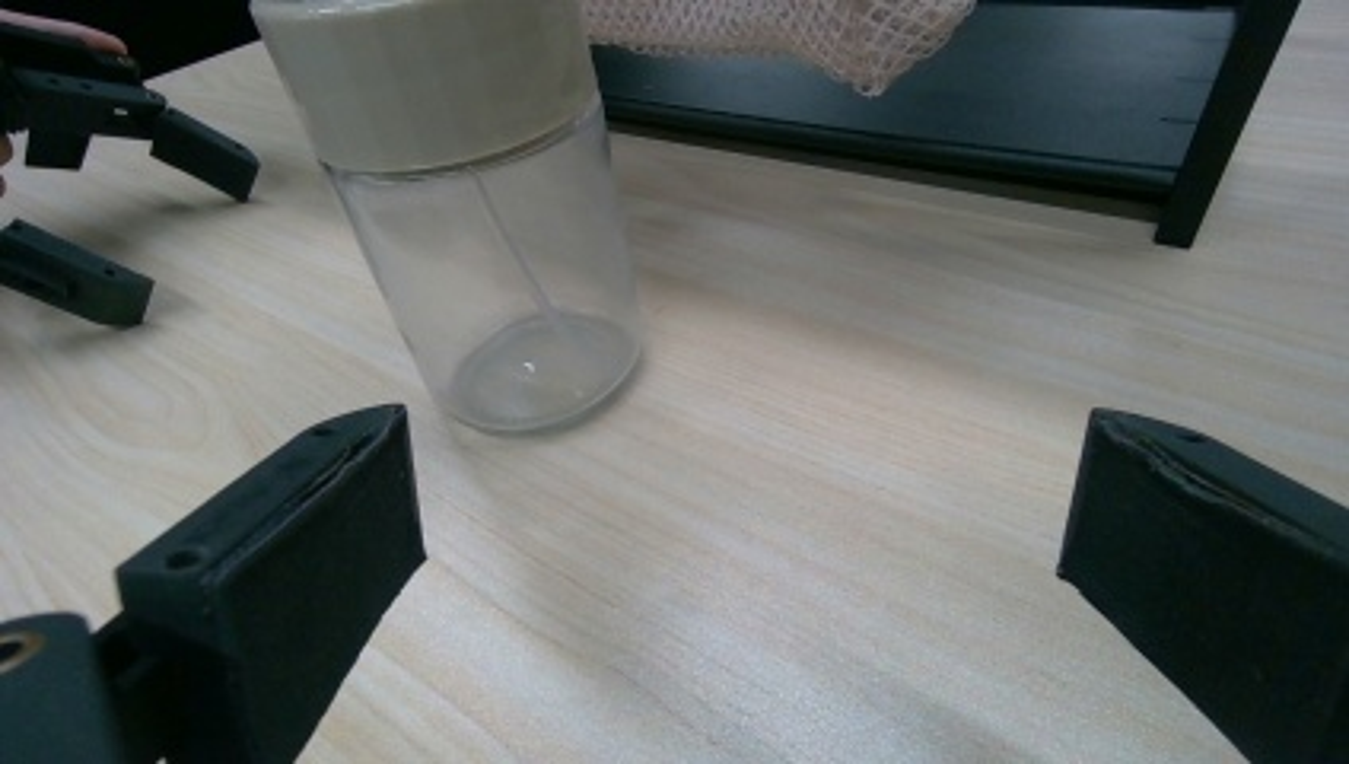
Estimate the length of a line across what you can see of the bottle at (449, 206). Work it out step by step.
Real size ≈ 5.9 cm
Endpoints: (350, 224), (613, 178)
Size in the image = sqrt((613 - 350)^2 + (224 - 178)^2) = 267 px
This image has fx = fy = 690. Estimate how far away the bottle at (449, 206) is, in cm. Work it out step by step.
Distance from the camera = focal length * real size / size in the image = 690 * 5.9 / 267 = 15.2 cm
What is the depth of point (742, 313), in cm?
21.7
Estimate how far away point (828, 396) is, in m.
0.188
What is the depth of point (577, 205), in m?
0.154
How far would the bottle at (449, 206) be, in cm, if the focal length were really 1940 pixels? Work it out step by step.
Distance from the camera = focal length * real size / size in the image = 1940 * 5.9 / 267 = 42.9 cm
